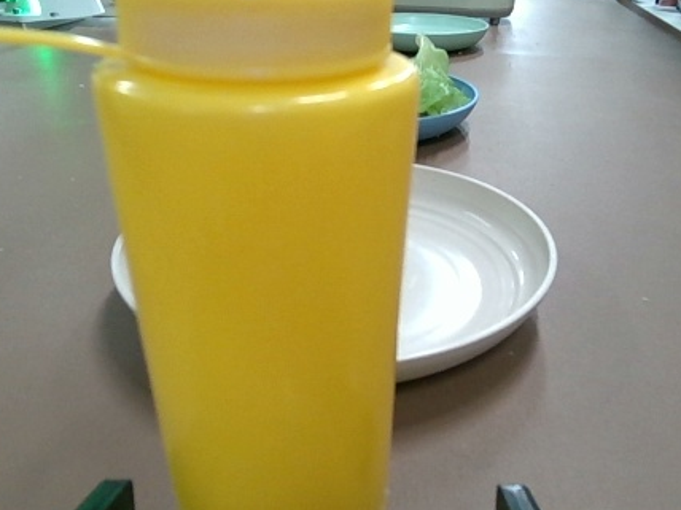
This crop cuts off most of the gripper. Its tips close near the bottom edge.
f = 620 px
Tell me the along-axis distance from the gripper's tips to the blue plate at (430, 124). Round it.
The blue plate at (430, 124): 31 cm.

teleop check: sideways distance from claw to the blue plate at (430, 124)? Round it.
Looks like 6 cm right.

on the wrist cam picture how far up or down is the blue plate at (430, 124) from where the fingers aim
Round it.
The blue plate at (430, 124) is 14 cm up.

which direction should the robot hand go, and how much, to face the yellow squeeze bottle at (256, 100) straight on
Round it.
Move 0 cm left and 9 cm up to align with the yellow squeeze bottle.

